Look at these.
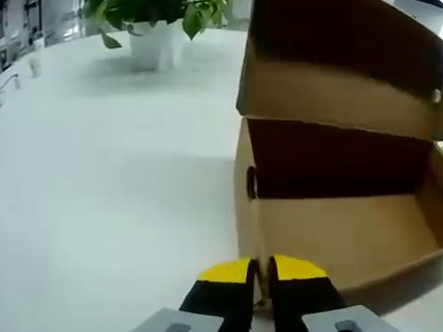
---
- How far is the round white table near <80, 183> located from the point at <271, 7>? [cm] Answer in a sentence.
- Going straight from the round white table near <80, 183> to the point at <271, 7> covers 29.5 centimeters.
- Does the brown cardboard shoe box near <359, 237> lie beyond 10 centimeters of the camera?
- yes
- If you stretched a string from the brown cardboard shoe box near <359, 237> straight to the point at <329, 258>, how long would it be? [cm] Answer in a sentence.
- The real-world distance between the brown cardboard shoe box near <359, 237> and the point at <329, 258> is approximately 4.9 centimeters.
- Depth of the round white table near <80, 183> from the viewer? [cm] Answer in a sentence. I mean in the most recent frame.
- From where the picture was taken, the round white table near <80, 183> is about 24.1 centimeters away.
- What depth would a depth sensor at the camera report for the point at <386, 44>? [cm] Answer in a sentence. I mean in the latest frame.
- The image puts the point at <386, 44> at a depth of 16.5 centimeters.
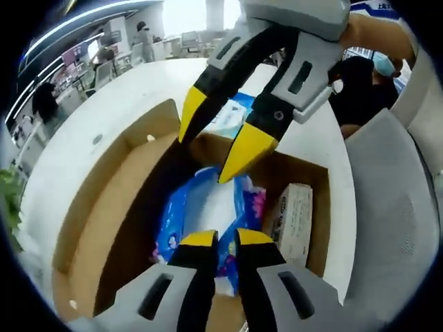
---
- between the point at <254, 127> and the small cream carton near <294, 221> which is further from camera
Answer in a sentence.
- Between the point at <254, 127> and the small cream carton near <294, 221>, the one lying at greater depth is the small cream carton near <294, 221>.
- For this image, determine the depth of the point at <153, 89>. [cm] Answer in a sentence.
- In this image, the depth of the point at <153, 89> is roughly 40.9 centimeters.
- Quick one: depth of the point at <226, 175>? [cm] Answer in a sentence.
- In this image, the depth of the point at <226, 175> is roughly 9.9 centimeters.
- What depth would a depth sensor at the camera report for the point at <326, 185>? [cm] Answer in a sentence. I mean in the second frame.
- The point at <326, 185> appears at a camera distance of 11.1 centimeters.
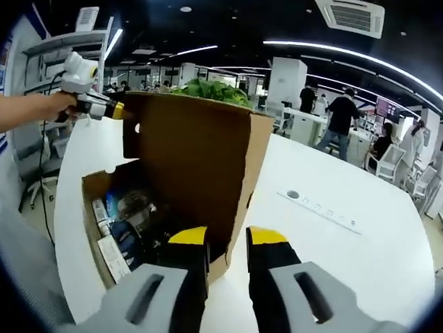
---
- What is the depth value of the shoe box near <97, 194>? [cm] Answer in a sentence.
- The z-distance from the camera to the shoe box near <97, 194> is 28.3 centimeters.
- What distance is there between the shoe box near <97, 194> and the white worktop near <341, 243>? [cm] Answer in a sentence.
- The distance from the shoe box near <97, 194> to the white worktop near <341, 243> is 57.0 centimeters.
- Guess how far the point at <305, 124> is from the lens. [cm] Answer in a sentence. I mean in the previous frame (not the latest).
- The camera is separated from the point at <305, 124> by 29.7 centimeters.
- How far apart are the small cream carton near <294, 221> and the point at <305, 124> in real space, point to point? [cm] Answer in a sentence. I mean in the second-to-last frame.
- The small cream carton near <294, 221> and the point at <305, 124> are 26.5 centimeters apart.
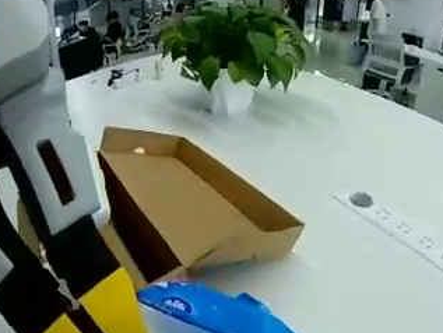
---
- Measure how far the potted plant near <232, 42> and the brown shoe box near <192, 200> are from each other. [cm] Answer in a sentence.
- The distance from the potted plant near <232, 42> to the brown shoe box near <192, 200> is 41.3 centimeters.
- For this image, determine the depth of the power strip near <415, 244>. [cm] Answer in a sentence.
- The range from the camera to the power strip near <415, 244> is 34.3 centimeters.
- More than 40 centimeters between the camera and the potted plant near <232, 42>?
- yes
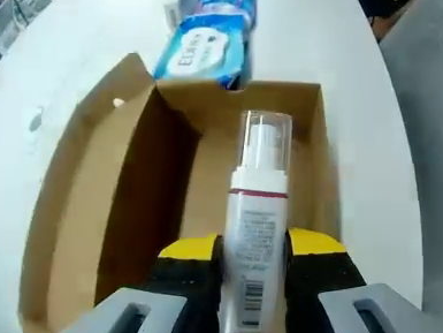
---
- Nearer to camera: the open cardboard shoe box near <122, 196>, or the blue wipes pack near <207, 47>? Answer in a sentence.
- Comparing the open cardboard shoe box near <122, 196> and the blue wipes pack near <207, 47>, the smaller distance from the camera belongs to the open cardboard shoe box.
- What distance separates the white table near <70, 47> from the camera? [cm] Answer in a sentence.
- From the viewpoint of this photo, the white table near <70, 47> is 44.9 centimeters away.
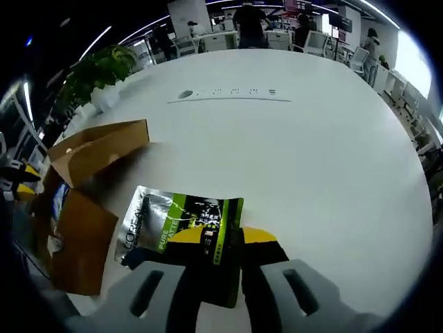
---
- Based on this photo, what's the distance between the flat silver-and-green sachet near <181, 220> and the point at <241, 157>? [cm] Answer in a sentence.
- The actual distance between the flat silver-and-green sachet near <181, 220> and the point at <241, 157> is close to 10.9 centimeters.
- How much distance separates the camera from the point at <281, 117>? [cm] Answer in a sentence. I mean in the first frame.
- The distance from the camera to the point at <281, 117> is 20.6 centimeters.
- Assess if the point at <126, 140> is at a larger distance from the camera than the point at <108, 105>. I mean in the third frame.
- yes
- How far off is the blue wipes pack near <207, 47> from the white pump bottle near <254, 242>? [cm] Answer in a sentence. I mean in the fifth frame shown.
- A straight line from the white pump bottle near <254, 242> to the blue wipes pack near <207, 47> would be 27.4 centimeters long.
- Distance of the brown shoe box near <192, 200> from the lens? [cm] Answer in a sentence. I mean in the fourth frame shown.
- The brown shoe box near <192, 200> has a depth from the camera of 38.5 centimeters.
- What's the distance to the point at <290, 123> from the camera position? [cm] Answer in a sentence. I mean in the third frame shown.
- Along the camera's viewing axis, the point at <290, 123> is 309.0 centimeters out.
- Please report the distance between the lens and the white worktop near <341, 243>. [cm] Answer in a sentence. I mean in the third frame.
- From where the picture was taken, the white worktop near <341, 243> is about 26.3 centimeters away.
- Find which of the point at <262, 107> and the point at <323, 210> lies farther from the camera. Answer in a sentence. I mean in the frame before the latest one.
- Measured from the camera, the farther of the point at <262, 107> and the point at <323, 210> is the point at <262, 107>.
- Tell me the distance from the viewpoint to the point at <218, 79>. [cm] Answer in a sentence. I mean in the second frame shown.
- Along the camera's viewing axis, the point at <218, 79> is 9.1 centimeters out.
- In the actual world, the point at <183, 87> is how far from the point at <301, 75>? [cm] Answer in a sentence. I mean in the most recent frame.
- The point at <183, 87> and the point at <301, 75> are 35.3 centimeters apart.
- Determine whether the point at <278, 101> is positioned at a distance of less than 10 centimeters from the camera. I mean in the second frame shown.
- yes
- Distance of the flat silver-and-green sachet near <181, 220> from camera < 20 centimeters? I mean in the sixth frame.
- yes
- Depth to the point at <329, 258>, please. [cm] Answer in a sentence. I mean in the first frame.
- The estimated depth of the point at <329, 258> from the camera is 17.8 centimeters.
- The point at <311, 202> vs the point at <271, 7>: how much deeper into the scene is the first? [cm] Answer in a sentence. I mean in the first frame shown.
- The difference in camera distance, the point at <311, 202> minus the point at <271, 7>, is 6.4 centimeters.
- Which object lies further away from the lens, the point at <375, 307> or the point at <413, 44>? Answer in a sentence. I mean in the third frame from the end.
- For the point at <375, 307> versus the point at <413, 44>, the deeper object is the point at <413, 44>.
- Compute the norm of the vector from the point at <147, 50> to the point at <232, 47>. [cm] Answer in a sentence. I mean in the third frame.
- The real-world distance between the point at <147, 50> and the point at <232, 47> is approximately 320.4 centimeters.
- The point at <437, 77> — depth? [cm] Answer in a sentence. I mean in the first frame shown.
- From the lens, the point at <437, 77> is about 17.1 centimeters away.
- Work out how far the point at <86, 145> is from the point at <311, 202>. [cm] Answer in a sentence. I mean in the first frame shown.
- The segment joining the point at <86, 145> and the point at <311, 202> has a length of 32.6 centimeters.
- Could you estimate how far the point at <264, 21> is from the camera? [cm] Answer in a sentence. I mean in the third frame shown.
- The distance from the camera to the point at <264, 21> is 234.0 centimeters.
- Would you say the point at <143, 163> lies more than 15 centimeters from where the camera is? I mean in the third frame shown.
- yes
